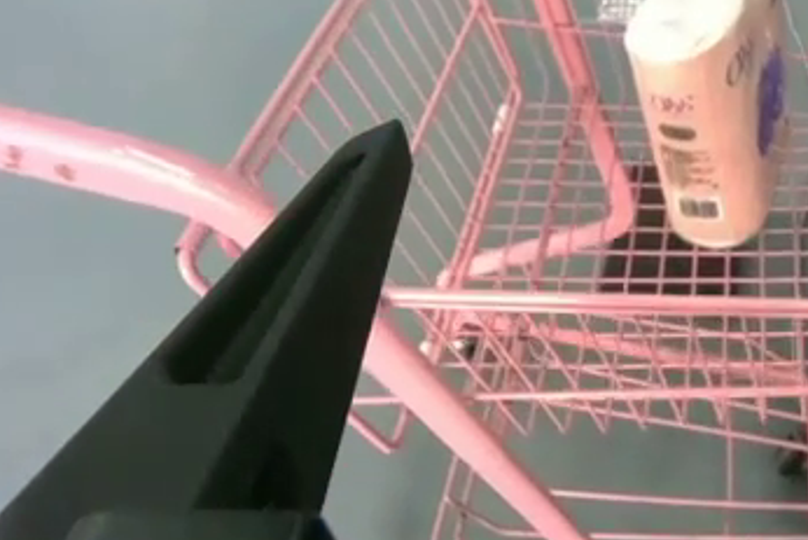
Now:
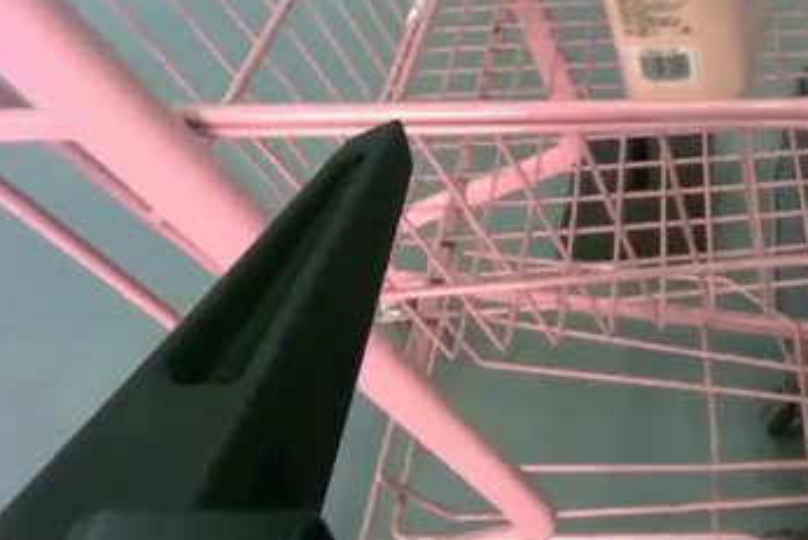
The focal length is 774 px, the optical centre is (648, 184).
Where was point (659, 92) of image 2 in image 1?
[694, 226]
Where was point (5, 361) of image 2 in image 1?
[121, 361]
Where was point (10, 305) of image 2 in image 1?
[124, 311]
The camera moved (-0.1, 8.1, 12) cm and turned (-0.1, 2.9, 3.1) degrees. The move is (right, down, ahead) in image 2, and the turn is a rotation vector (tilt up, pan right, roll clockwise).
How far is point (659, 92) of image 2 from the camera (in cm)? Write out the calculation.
Match in image 1: (694, 226)
Lens distortion: small
With the camera's turn undone = (694, 226) rotated by (0.1, -2.9, -3.1) degrees = (657, 223)
Disparity in y = 223 − 92 = 131 px
Pixels from centre = 223 − 184 = 39 px
Depth = (focal length × move down − pixels from centre × move ahead) ÷ disparity = (774 × 8.1 − 39 × 12) ÷ 131 = (6269.4 − 468) ÷ 131 = 5801.4 ÷ 131 = 44.3 cm
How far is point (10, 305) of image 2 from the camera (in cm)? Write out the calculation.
Match in image 1: (124, 311)
Lens distortion: small
With the camera's turn undone = (124, 311) rotated by (0.1, -2.9, -3.1) degrees = (73, 344)
Disparity in x = 73 − 10 = 63 px
Pixels from centre = 73 − 648 = -575 px
Depth = (focal length × move right − pixels from centre × move ahead) ÷ disparity = (774 × (-0.1) − (-575) × 12) ÷ 63 = (-77.4 − (-6900)) ÷ 63 = 6822.6 ÷ 63 = 108.3 cm
